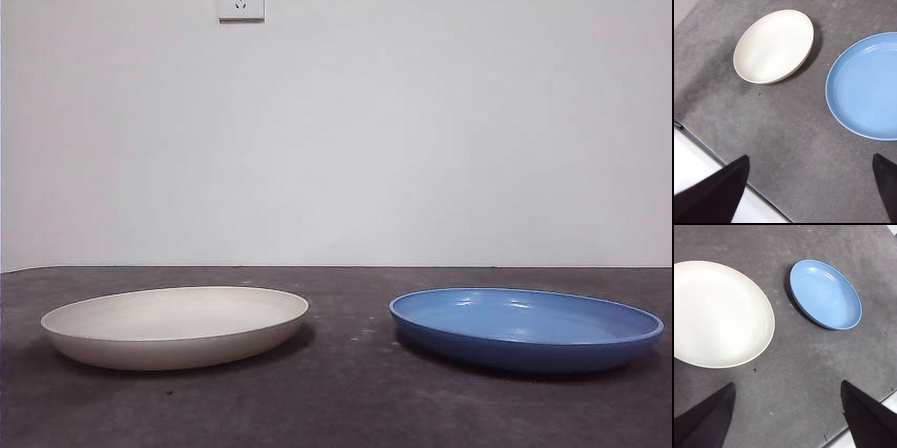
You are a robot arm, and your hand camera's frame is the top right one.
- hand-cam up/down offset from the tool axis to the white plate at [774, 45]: 36 mm up
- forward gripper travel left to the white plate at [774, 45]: 417 mm
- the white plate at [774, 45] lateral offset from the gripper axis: 88 mm to the left
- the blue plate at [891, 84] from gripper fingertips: 278 mm
